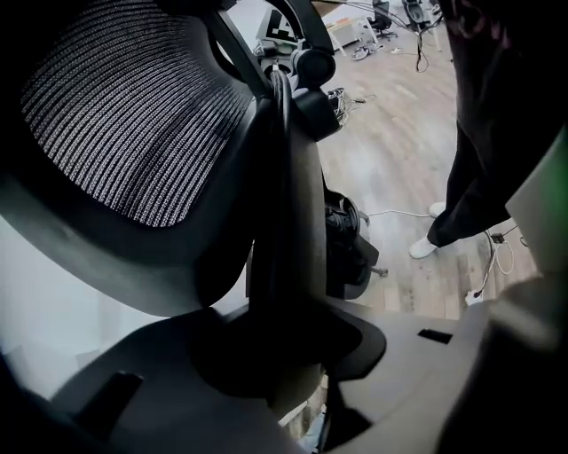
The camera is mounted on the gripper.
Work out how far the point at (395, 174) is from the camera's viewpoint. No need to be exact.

43 inches

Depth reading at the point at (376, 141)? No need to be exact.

50 inches

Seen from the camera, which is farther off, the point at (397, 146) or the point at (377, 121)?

the point at (377, 121)

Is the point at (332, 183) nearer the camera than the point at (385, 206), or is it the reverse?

the point at (385, 206)

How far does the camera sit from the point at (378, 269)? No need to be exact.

40 inches

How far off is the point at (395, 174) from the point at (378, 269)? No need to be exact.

38 inches

